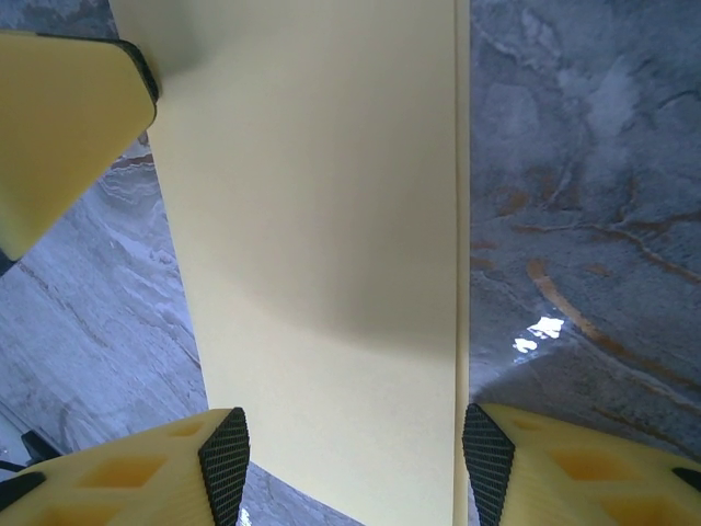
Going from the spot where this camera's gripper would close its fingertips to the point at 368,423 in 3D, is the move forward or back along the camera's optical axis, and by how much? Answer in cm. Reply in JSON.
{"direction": "forward", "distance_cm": 2.1}

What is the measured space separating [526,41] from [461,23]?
1.0cm

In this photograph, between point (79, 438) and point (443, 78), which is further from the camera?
point (79, 438)

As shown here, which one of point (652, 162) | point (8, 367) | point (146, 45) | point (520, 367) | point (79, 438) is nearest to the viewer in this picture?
point (652, 162)

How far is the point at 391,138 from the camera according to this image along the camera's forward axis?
79 millimetres

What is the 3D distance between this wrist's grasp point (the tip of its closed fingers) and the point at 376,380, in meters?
0.01

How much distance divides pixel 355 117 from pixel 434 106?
0.02m

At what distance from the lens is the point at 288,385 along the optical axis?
0.13 metres

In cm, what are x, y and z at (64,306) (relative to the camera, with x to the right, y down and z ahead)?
(-15.6, 2.3, 22.9)

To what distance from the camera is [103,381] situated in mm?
238

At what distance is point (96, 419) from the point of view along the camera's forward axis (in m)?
0.28

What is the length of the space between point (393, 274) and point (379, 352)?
22 millimetres

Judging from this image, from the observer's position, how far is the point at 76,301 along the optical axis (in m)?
0.21

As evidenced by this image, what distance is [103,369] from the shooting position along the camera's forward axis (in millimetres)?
230

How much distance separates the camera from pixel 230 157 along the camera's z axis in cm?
10.6

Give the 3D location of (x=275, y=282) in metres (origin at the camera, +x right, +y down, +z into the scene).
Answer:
(-0.020, 0.005, 0.115)

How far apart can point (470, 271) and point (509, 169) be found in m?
0.02

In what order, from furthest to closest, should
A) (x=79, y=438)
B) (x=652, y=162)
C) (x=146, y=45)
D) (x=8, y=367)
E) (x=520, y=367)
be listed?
(x=8, y=367) → (x=79, y=438) → (x=146, y=45) → (x=520, y=367) → (x=652, y=162)

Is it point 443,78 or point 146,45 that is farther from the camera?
point 146,45

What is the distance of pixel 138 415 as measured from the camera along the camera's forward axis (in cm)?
22.5

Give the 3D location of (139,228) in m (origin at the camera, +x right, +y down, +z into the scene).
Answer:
(-0.074, -0.012, 0.148)

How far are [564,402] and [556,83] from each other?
2.21 inches

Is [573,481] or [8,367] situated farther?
[8,367]

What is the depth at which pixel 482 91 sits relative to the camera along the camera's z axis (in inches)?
2.65

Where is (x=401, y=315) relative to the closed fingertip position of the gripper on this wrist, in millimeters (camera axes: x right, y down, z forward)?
(10, -24, 1)

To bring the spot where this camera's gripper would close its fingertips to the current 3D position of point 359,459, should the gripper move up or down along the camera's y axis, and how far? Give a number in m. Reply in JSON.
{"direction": "down", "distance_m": 0.022}
